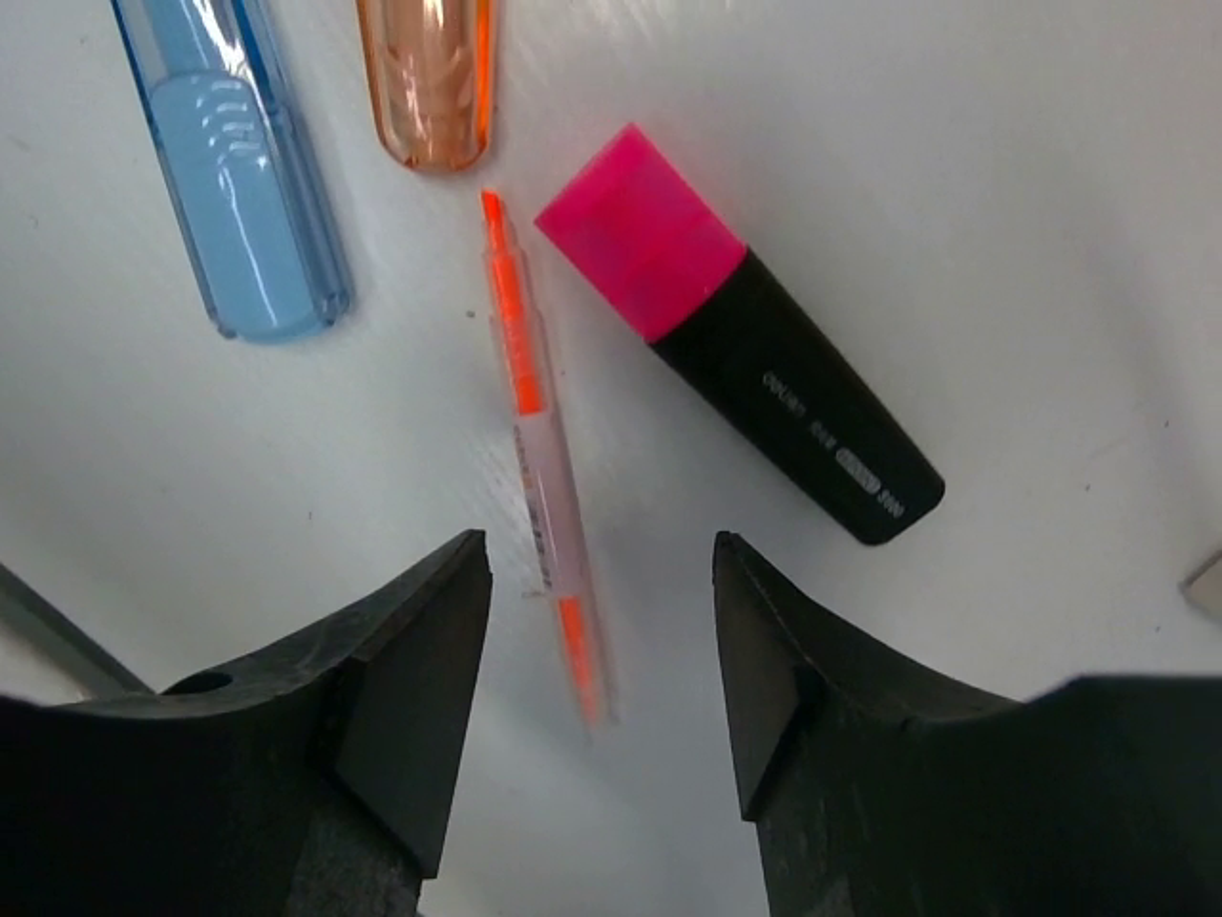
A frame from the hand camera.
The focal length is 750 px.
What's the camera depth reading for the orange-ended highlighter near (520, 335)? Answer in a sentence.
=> The distance between the lens and the orange-ended highlighter near (520, 335) is 15.6 cm.
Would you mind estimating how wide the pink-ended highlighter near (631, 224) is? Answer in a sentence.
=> To fit around the pink-ended highlighter near (631, 224), the fingers should spread 2.5 cm.
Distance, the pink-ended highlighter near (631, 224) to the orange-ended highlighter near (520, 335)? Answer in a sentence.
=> The pink-ended highlighter near (631, 224) and the orange-ended highlighter near (520, 335) are 3.5 cm apart.
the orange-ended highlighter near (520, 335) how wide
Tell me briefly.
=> For the orange-ended highlighter near (520, 335), the width is 1.1 cm.
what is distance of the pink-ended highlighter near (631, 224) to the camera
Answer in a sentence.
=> The photo places the pink-ended highlighter near (631, 224) at a depth of 13.6 cm.
